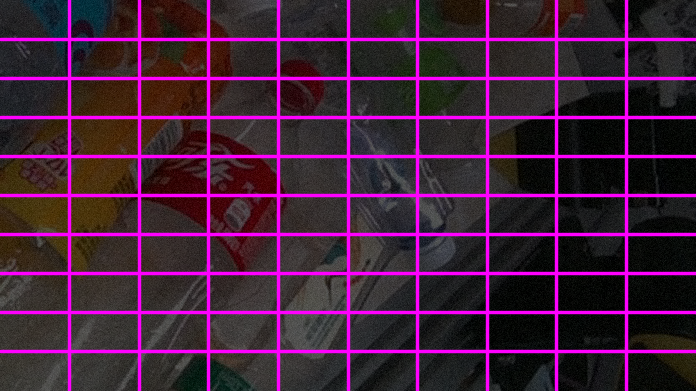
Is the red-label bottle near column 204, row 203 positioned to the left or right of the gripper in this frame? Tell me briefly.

left

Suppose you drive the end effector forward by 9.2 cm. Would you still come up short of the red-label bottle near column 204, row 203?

yes

